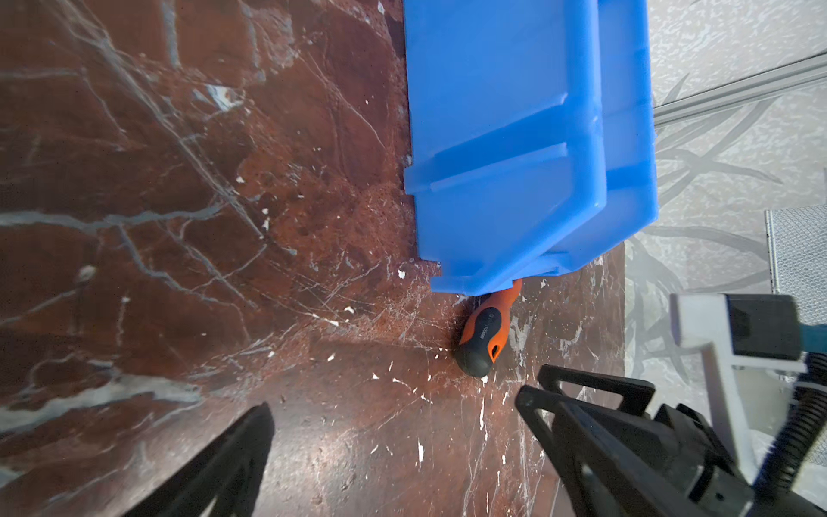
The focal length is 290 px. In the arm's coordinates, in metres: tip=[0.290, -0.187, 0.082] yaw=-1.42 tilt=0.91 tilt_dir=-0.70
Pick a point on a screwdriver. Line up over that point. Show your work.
Screwdriver: pixel (483, 340)
Where the gripper would land: (310, 375)
Offset right in the image ≈ 0.114 m
Offset up in the image ≈ 0.004 m
Image right, in the arm's axes = (cos(yaw), sin(yaw)) = (cos(-1.42), sin(-1.42)) = (0.150, -0.989)
Image up, in the arm's axes = (-sin(yaw), cos(yaw)) = (0.989, 0.150)
Move = offset right × image right + offset up × image up = 0.114 × (0.150, -0.989) + 0.004 × (0.989, 0.150) = (0.021, -0.112) m
Target = tip + move = (0.290, -0.187) + (0.021, -0.112) = (0.311, -0.299) m
Length of the move = √(0.021² + (-0.112)²) = 0.114 m
Lined up to begin with (within 0.02 m)? 0.114 ≥ 0.02, so no
